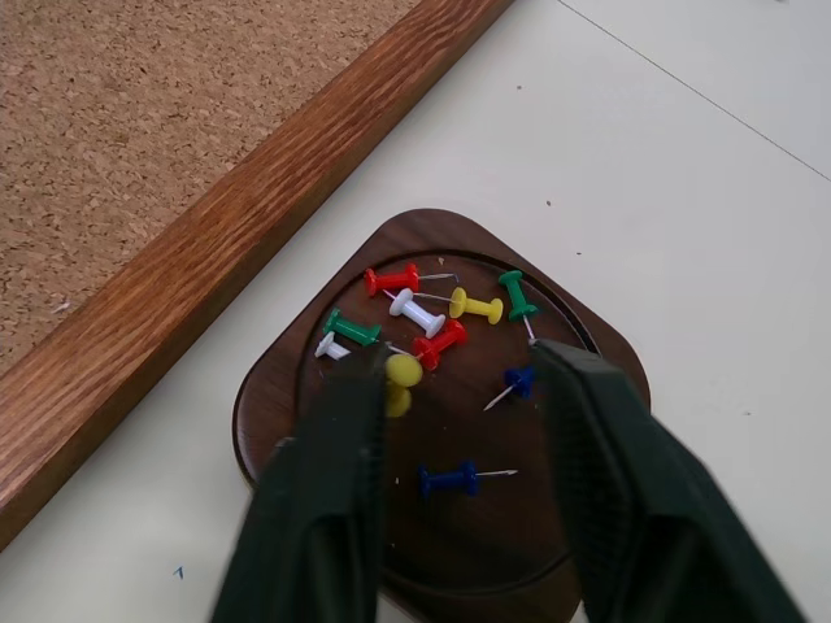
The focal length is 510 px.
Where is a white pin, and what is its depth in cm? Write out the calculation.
Location: (431, 323)
Edge pixels: (384, 291), (440, 327)
Apparent size = √((440 − 384)² + (327 − 291)²) = 67 px
Real size ≈ 1.7 cm
Distance = focal length × real size ÷ apparent size = 510 × 1.7 ÷ 67 = 12.9 cm
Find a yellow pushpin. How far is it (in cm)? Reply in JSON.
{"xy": [460, 304], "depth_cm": 13.9}
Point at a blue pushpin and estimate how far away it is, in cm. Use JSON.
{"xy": [517, 377], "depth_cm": 13.6}
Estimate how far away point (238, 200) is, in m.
0.122
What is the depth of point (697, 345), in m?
0.172
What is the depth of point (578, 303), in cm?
14.9
